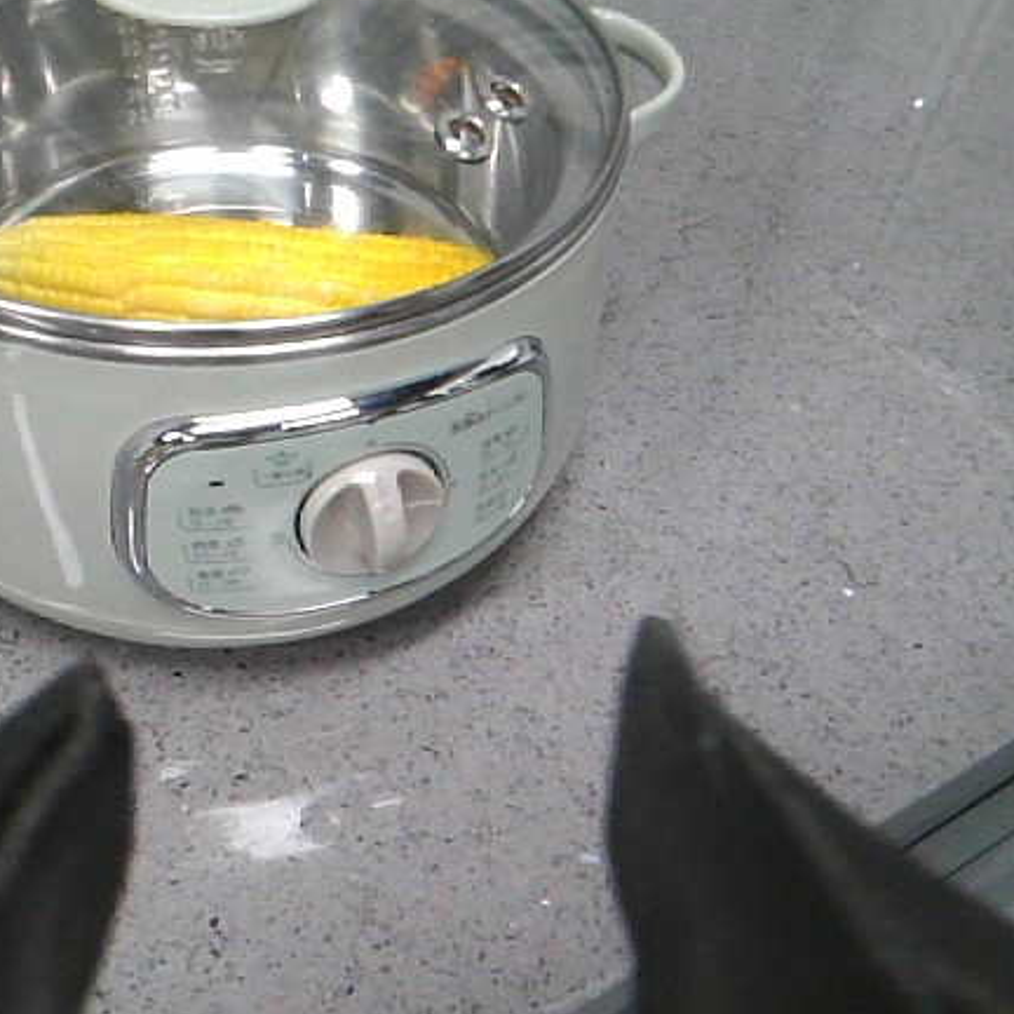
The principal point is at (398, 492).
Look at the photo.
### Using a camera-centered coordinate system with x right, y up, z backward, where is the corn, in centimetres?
(-8.5, 6.8, -34.1)

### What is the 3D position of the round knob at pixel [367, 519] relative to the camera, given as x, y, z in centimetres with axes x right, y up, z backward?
(-0.8, -0.7, -28.6)

